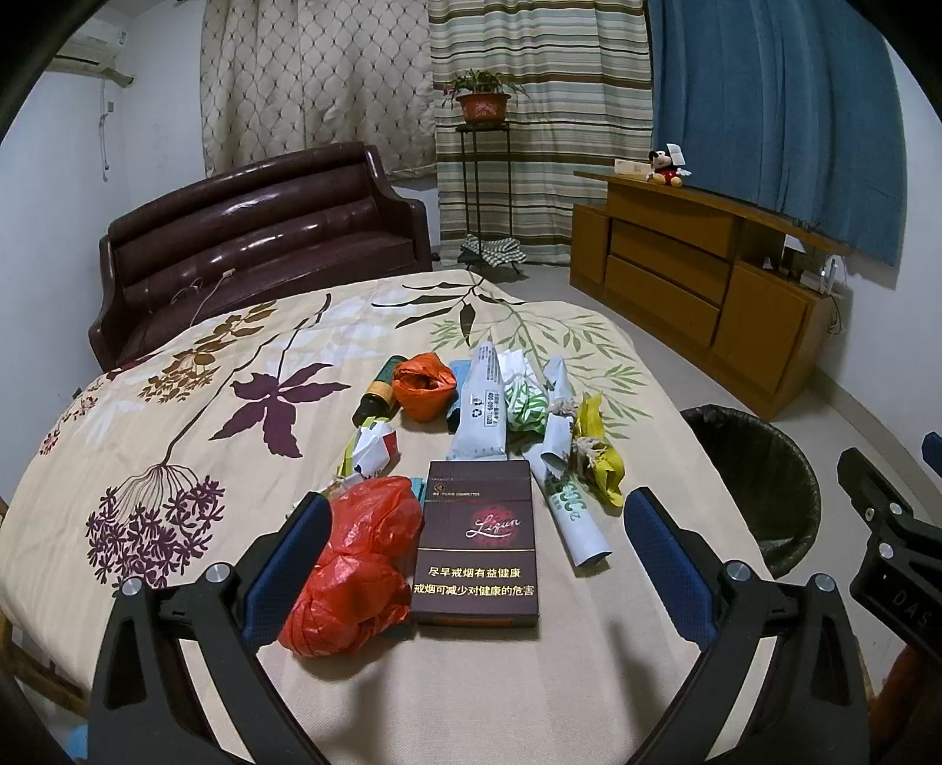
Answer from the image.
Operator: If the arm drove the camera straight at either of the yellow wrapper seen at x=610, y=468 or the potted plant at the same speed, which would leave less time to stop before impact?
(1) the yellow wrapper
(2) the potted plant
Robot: (1)
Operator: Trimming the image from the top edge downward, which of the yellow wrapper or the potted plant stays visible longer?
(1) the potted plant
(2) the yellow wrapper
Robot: (2)
